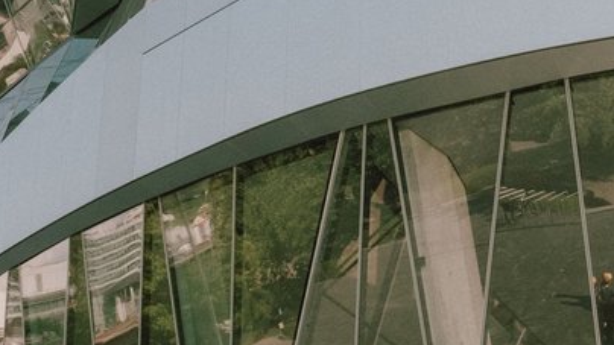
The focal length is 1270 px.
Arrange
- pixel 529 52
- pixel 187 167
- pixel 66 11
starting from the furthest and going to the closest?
1. pixel 66 11
2. pixel 187 167
3. pixel 529 52

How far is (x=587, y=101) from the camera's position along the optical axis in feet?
48.4

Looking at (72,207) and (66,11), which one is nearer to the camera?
(72,207)

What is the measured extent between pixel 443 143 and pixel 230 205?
3929 millimetres

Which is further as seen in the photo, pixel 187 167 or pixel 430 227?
pixel 187 167

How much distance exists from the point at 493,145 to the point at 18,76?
15.0 metres

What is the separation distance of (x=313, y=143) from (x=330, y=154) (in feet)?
1.34

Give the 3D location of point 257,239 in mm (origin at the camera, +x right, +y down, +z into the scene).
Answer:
(-686, 936, 17836)

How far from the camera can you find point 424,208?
15.8 meters

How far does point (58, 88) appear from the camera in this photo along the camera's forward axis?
895 inches

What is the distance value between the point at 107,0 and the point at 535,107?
12408 millimetres

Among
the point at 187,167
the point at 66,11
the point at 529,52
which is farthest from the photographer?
the point at 66,11

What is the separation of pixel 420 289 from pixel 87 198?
700 centimetres

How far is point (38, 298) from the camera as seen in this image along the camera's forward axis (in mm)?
23040

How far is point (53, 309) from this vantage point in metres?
22.5

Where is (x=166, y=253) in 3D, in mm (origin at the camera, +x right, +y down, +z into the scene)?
(-2154, 1240, 19692)

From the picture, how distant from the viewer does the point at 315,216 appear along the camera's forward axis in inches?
669

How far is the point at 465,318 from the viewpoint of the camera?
1523 cm

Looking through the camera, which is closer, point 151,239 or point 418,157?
point 418,157

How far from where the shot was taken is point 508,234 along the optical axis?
1502 centimetres

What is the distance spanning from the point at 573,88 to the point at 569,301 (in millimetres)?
2515

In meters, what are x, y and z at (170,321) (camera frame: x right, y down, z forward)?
(-2.07, 2.27, 19.53)

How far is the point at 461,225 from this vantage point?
1545cm
